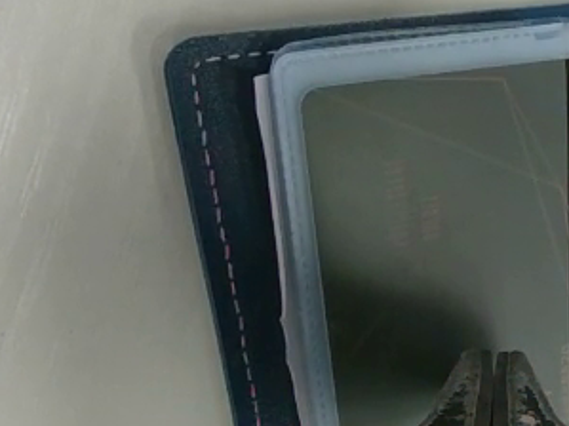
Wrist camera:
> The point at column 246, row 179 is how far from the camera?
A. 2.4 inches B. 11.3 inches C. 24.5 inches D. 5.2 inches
D. 5.2 inches
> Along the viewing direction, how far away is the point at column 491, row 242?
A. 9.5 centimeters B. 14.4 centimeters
B. 14.4 centimeters
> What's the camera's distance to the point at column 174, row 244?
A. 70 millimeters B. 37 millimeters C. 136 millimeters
C. 136 millimeters
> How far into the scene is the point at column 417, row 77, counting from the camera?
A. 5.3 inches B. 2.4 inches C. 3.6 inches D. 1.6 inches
A. 5.3 inches
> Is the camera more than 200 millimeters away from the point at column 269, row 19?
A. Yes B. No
B. No
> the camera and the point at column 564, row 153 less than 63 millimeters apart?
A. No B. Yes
A. No
